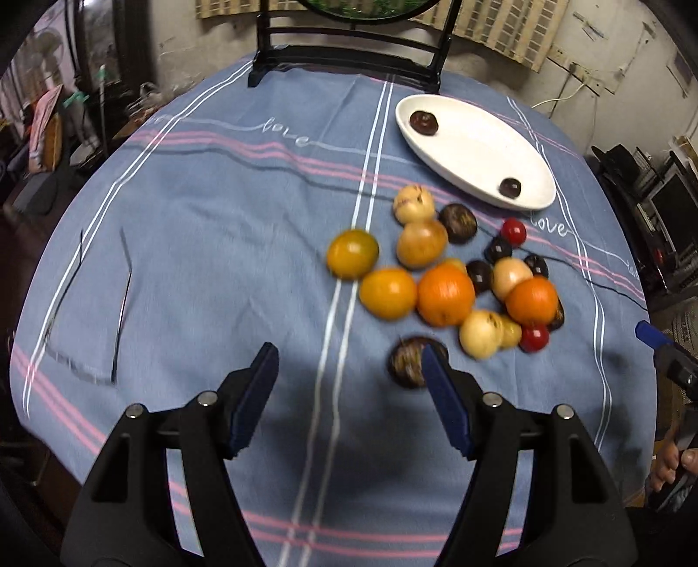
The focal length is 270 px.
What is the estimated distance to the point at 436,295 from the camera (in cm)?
18.0

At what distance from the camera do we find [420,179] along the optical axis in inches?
11.26

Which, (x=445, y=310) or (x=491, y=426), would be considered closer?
(x=491, y=426)

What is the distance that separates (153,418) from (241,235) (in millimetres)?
177

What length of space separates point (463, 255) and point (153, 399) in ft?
0.97

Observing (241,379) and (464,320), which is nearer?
(241,379)

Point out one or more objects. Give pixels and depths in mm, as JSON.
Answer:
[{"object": "dark fruit", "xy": [408, 362], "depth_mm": 169}, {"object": "black stand", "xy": [349, 56], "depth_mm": 387}, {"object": "white oval plate", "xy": [476, 148], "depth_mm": 338}]

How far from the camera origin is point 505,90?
80.5cm

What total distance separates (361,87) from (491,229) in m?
0.34

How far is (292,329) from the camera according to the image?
187mm

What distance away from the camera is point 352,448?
0.493ft

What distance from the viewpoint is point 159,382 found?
150 mm

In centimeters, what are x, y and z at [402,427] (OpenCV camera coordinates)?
(3.7, 10.3, 16.1)

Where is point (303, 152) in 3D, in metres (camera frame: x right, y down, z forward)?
(-0.052, -0.144, 0.284)

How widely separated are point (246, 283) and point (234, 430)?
0.15 m

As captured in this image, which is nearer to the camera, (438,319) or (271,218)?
(438,319)

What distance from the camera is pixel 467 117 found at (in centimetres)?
36.5

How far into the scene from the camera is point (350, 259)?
195mm
